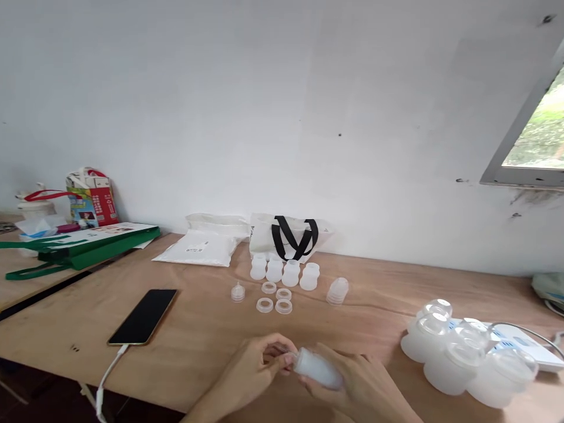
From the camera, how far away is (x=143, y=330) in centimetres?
38.1

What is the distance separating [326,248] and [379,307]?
1.016ft

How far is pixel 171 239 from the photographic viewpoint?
2.599ft

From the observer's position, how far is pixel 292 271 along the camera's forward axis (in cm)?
57.6

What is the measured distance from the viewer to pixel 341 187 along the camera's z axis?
0.702 metres

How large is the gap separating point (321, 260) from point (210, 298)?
17.33 inches

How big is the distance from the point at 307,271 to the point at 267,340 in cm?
27.8

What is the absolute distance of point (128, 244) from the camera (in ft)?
2.297

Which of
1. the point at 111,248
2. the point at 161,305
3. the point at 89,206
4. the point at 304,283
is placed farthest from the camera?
the point at 89,206

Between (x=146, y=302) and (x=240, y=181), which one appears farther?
(x=240, y=181)

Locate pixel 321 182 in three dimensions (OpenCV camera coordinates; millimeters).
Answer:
(143, -140, 705)

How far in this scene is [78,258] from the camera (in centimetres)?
53.9

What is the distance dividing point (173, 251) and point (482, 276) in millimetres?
1157

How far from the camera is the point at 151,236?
81.3cm

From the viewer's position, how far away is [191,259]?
62.3 centimetres

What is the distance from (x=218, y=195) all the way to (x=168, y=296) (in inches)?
18.93

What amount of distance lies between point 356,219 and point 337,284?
342 millimetres

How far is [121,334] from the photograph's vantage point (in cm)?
36.7

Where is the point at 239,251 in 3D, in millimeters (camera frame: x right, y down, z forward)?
(-176, 221, 759)

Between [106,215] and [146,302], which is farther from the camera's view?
[106,215]

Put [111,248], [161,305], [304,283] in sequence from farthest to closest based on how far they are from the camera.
[111,248] > [304,283] > [161,305]

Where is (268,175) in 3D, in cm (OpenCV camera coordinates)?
(-5.3, -18.2, 71.5)

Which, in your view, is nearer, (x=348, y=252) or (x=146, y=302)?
(x=146, y=302)
